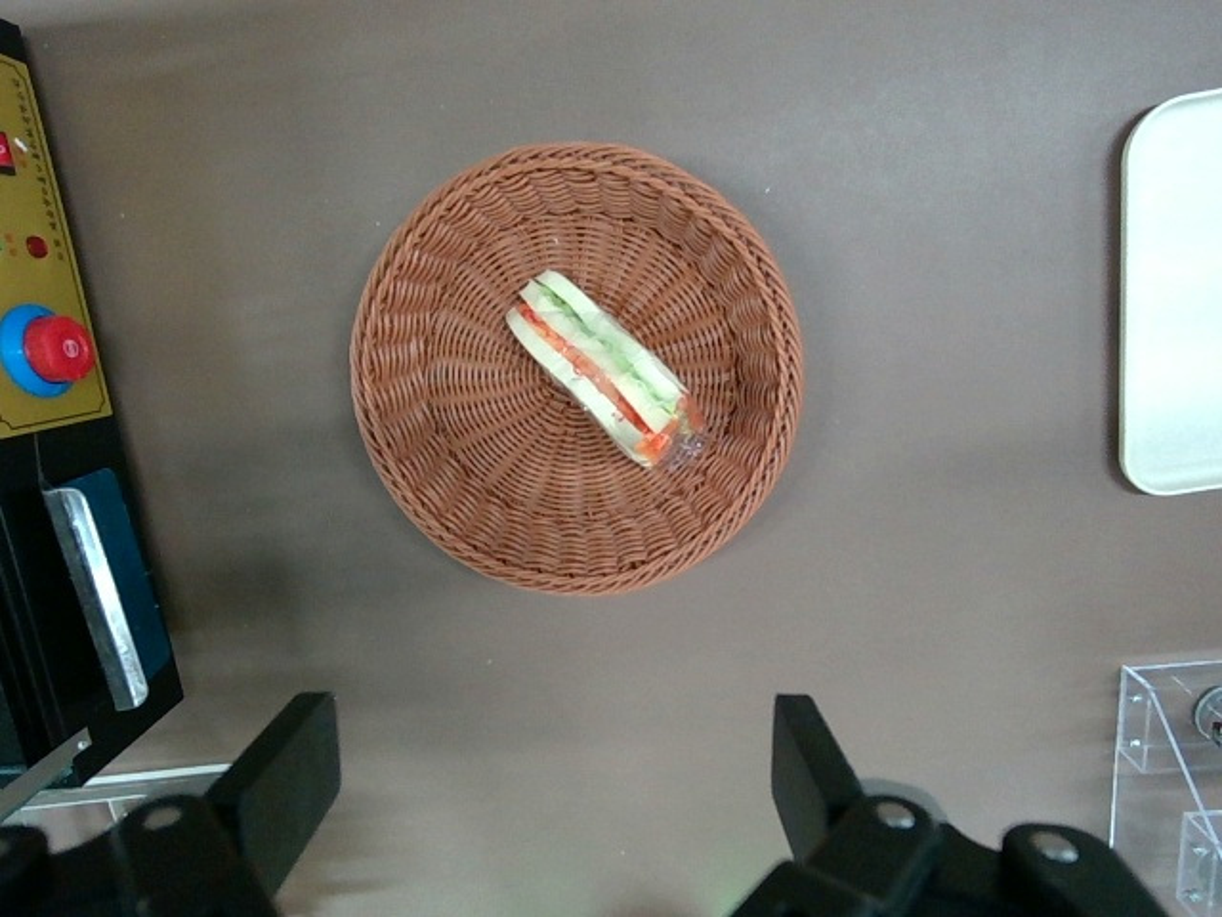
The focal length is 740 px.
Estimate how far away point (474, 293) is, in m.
0.506
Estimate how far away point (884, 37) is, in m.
0.466
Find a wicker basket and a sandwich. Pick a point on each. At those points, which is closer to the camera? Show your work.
Wicker basket: pixel (459, 514), depth ≈ 52.4 cm
Sandwich: pixel (602, 371), depth ≈ 43.5 cm
Depths: 43.5 < 52.4
Closer: sandwich
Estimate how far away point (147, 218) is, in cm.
51.1
